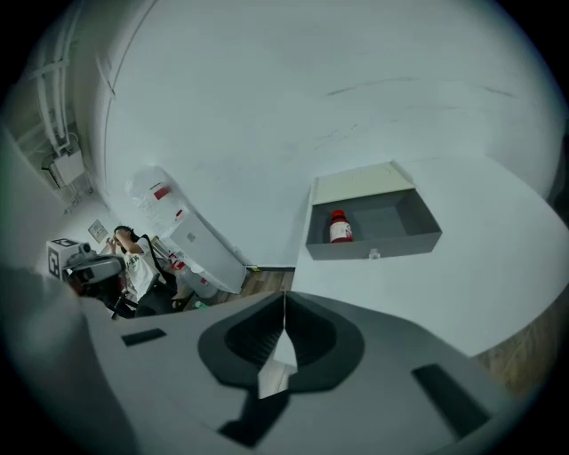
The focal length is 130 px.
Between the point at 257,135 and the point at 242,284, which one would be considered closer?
the point at 257,135

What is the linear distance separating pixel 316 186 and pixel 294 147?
24.2 centimetres

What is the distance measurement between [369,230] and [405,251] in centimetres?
9.2

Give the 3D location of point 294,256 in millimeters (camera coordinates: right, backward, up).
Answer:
(69, -974, -227)

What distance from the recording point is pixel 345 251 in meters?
0.221

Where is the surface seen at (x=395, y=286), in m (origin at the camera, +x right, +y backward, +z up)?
(0.169, -0.162, -0.094)

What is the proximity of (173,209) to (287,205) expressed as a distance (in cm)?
81.5

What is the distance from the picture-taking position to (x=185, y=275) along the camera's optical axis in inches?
40.90

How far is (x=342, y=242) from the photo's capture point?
0.748ft

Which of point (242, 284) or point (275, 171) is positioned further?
point (242, 284)

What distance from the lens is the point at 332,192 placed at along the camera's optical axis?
31.2 cm

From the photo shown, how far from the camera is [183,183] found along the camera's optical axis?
744 mm

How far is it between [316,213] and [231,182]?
542 mm

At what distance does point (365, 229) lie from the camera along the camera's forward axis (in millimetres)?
269

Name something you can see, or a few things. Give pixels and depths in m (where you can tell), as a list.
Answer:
- small bottle (339,227): 0.247 m
- table (498,267)
- person (131,252)

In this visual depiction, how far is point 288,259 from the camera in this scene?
3.345 ft

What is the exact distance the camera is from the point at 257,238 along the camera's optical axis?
93.8 cm
